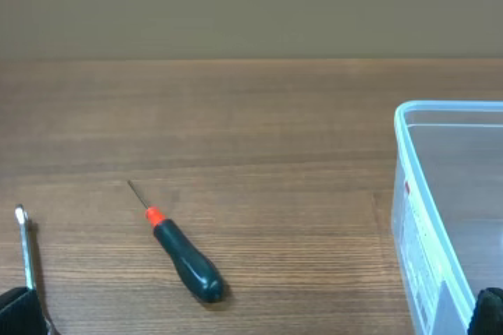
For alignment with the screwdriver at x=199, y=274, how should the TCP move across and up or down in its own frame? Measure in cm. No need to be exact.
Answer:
4 cm left; 13 cm down
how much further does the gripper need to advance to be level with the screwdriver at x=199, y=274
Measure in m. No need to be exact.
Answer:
0.16 m
